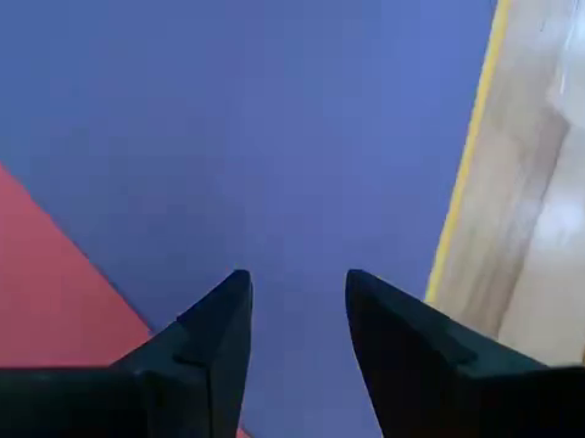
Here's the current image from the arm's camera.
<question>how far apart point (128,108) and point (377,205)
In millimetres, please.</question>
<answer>roughly 86 millimeters</answer>
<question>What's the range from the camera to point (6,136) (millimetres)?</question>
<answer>roughly 95 millimeters</answer>
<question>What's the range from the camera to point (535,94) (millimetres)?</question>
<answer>roughly 174 millimeters</answer>
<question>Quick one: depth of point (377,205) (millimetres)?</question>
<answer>roughly 141 millimeters</answer>
